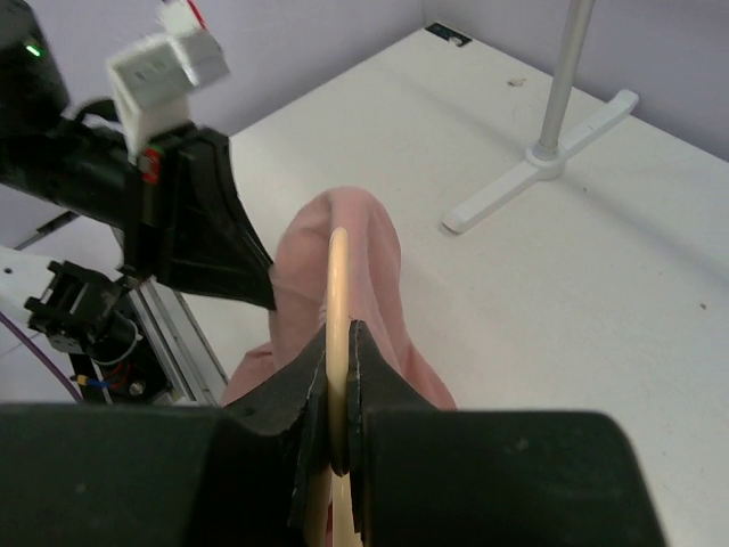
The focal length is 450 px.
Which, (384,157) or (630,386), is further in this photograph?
(384,157)

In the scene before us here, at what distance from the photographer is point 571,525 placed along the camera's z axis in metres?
0.029

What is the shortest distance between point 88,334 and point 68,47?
1.382 ft

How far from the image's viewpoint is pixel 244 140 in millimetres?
806

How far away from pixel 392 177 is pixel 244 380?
37.2cm

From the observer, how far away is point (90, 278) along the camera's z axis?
493 mm

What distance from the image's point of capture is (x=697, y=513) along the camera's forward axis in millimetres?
395

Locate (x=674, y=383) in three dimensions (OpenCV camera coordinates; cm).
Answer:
(32.2, 10.7, 45.8)

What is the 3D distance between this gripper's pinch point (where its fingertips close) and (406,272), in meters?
0.445

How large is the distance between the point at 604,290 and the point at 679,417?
15.6 cm

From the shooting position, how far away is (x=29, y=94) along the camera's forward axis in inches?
9.18

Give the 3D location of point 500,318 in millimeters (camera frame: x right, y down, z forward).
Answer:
(162, 45, 532)

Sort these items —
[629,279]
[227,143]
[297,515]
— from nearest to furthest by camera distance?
[297,515] → [227,143] → [629,279]

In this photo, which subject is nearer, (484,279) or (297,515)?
(297,515)

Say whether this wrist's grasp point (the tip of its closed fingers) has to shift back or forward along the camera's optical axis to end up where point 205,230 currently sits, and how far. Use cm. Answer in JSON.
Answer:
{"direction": "forward", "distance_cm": 14.2}

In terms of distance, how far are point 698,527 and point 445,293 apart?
328 mm

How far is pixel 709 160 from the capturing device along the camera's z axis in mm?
609

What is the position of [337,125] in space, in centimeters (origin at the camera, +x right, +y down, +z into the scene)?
(-4.8, -27.1, 78.3)

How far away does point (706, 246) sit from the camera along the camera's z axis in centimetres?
53.7

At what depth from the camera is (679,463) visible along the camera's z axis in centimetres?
41.9

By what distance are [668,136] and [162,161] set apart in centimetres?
69.8

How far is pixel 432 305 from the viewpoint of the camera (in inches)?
21.89

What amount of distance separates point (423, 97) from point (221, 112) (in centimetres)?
36.6

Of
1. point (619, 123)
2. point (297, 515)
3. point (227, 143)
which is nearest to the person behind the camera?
point (297, 515)

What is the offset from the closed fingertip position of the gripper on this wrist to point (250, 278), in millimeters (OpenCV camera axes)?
(-74, -18, 162)

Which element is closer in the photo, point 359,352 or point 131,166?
point 359,352

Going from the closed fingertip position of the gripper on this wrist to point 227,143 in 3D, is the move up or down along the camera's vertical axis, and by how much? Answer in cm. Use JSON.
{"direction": "up", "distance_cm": 10.7}
